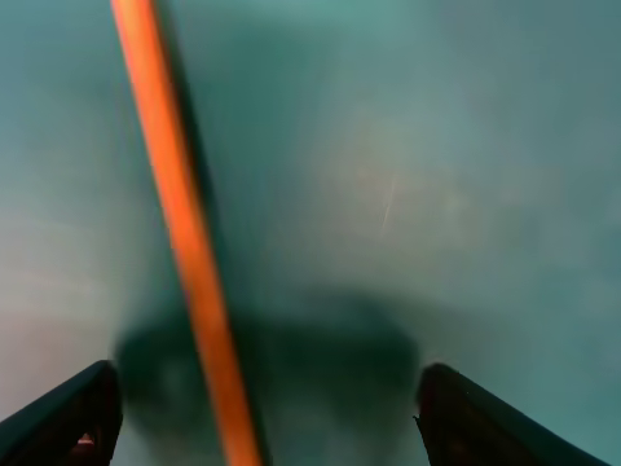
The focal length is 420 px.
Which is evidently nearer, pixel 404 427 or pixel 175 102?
pixel 175 102

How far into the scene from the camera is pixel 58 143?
83mm

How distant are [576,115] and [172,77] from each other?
88 mm

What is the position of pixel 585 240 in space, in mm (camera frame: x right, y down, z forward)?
(64, 2, 104)

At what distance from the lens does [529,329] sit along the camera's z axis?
10.6 cm

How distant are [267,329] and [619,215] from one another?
0.086 meters

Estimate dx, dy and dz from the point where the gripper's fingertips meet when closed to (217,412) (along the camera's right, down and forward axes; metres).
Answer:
(-0.012, 0.008, 0.003)

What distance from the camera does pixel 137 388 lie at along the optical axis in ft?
0.313

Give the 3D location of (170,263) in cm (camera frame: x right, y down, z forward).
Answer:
(-3.1, 0.7, 9.1)

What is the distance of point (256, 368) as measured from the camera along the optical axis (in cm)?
9.9

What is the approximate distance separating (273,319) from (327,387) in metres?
0.022

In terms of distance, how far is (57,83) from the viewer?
8.1 centimetres

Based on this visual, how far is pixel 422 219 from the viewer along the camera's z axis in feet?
0.320

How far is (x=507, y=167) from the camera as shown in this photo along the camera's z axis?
0.098m

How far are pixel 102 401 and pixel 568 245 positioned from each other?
10.9 centimetres

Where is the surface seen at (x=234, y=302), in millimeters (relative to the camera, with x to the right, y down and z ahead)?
(-17, 16, 95)

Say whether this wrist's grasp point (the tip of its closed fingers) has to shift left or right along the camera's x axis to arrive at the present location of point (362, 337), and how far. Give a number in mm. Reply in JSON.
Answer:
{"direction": "right", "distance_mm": 22}

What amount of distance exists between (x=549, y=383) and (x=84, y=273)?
115mm

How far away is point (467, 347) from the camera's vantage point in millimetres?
105

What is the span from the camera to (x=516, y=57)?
0.094 metres

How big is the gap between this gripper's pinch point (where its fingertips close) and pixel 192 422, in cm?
2.2

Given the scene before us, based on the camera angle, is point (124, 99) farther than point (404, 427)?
No
